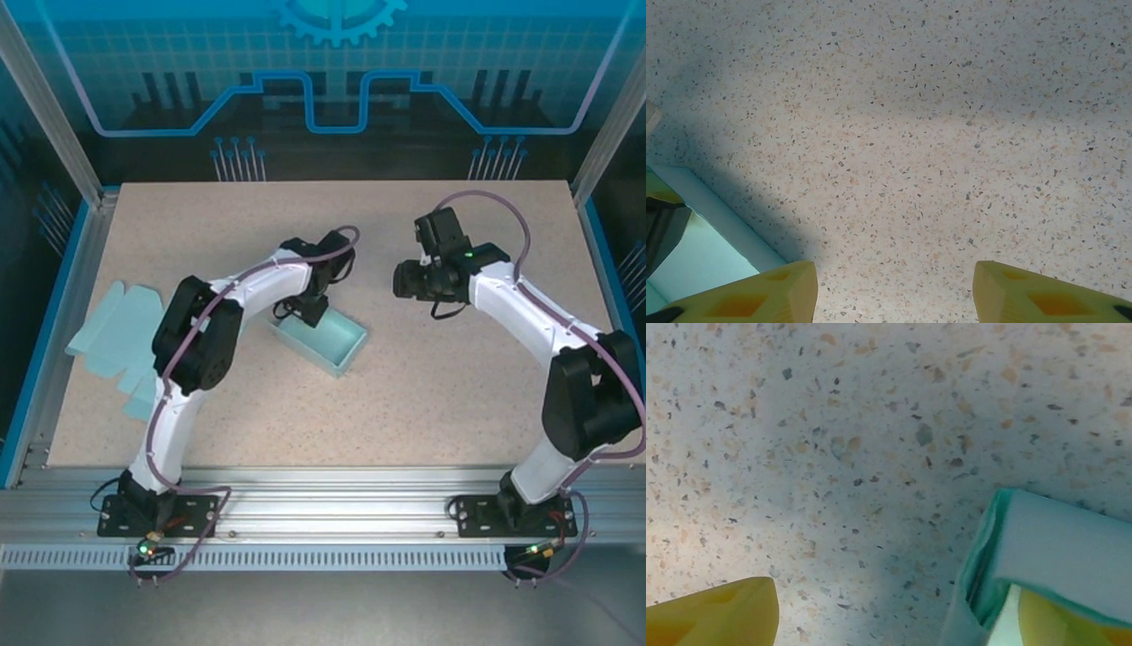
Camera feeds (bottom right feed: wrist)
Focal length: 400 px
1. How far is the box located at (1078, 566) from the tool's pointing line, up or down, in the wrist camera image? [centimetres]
up: 2.1 cm
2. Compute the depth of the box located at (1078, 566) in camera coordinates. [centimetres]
7.3 cm
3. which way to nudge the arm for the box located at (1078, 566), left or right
right
